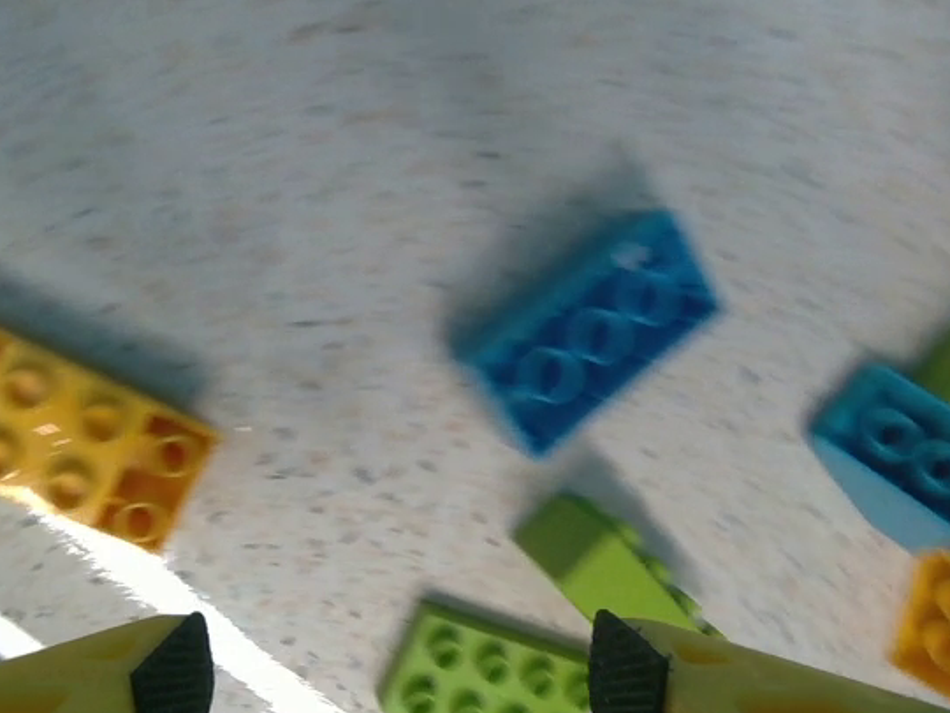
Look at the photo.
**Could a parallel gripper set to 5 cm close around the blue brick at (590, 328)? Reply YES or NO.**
YES.

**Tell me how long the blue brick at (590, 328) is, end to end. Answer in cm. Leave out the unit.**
6.2

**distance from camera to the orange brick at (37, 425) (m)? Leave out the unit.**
0.142

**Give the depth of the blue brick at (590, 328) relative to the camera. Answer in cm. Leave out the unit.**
16.9

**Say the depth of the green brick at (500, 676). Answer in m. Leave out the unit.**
0.193

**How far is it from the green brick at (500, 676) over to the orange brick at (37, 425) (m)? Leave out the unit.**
0.137

